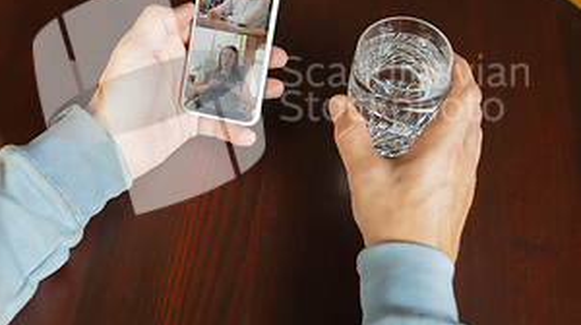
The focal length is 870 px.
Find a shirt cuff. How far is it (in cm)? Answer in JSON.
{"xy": [80, 161], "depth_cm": 66.6}
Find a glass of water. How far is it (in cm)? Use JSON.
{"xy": [399, 80], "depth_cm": 74.9}
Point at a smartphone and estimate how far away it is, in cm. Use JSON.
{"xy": [233, 33], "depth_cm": 72.1}
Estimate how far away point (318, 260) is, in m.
0.647
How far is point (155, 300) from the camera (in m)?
0.630
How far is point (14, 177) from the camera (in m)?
0.641
